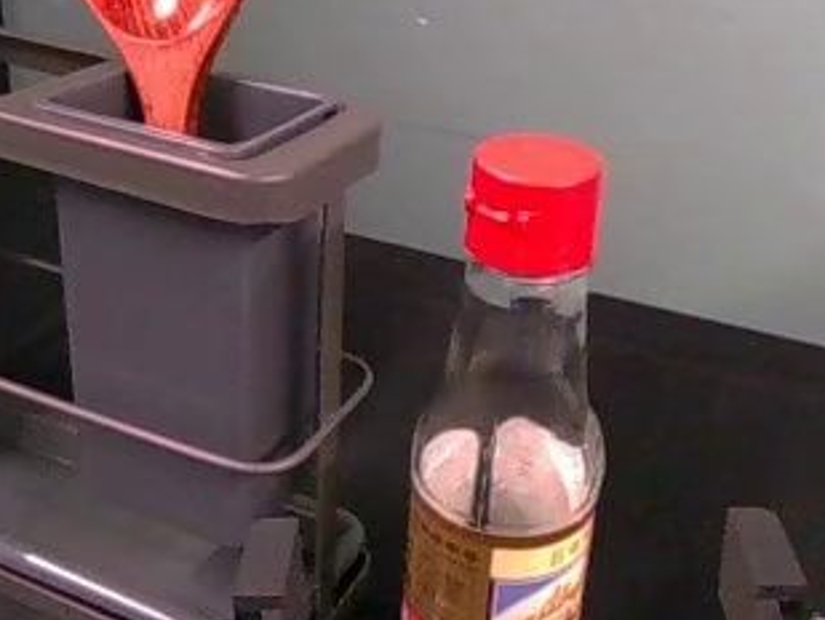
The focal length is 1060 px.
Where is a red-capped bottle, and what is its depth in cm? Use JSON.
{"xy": [505, 439], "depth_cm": 24.0}
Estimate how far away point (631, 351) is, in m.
0.484
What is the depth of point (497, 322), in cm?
23.5
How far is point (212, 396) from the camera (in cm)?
27.2
